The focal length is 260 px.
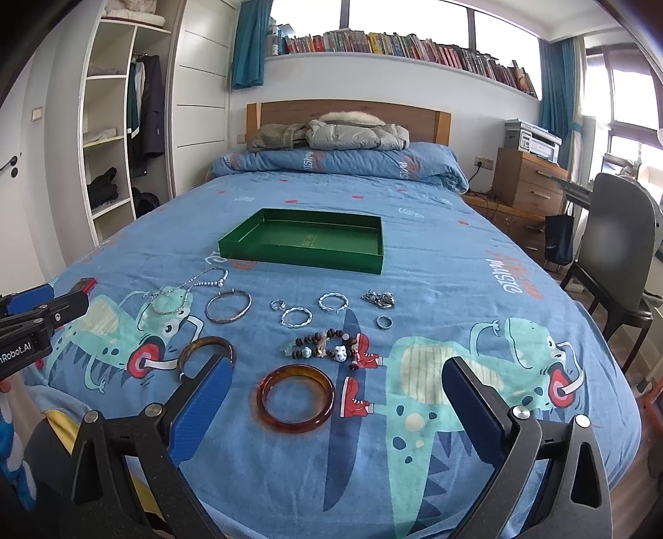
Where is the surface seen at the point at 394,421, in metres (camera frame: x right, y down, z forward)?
(0.053, 0.130, 0.212)

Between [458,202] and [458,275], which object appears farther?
[458,202]

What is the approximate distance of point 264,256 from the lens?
1.423 feet

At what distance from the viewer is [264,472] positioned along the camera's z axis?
16.7 cm

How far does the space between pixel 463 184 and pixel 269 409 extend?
1.559m

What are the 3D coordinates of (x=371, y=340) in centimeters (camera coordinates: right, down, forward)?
(4.0, 6.8, 29.8)

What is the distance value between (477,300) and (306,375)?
296mm

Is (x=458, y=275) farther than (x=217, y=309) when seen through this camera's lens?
Yes

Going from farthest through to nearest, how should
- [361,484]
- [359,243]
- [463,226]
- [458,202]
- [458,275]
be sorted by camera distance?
[458,202] → [463,226] → [359,243] → [458,275] → [361,484]

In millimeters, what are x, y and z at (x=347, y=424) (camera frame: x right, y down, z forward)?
(9, 130, 209)

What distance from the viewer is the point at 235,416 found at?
0.205 metres

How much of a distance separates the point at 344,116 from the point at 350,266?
4.491 ft

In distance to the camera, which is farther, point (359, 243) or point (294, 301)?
point (359, 243)

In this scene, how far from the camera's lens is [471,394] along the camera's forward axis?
0.256 ft

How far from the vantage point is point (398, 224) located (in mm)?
665

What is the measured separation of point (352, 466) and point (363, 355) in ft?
0.415

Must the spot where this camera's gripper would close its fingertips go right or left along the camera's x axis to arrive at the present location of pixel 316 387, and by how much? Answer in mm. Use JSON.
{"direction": "left", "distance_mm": 22}

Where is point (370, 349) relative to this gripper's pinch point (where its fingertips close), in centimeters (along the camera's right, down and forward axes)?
(3.6, 4.0, 15.6)

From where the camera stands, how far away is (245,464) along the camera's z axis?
169 mm

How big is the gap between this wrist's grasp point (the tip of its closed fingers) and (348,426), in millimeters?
123

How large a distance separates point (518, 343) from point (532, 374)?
0.054 meters

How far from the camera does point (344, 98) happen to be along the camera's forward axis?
5.065ft

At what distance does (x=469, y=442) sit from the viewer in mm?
187

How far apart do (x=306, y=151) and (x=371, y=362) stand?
4.528 ft

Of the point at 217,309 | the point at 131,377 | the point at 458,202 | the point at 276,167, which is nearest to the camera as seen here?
the point at 131,377

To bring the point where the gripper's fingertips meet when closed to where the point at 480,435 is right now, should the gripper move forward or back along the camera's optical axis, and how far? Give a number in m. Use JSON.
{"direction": "back", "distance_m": 0.063}

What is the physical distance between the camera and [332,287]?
0.384 metres
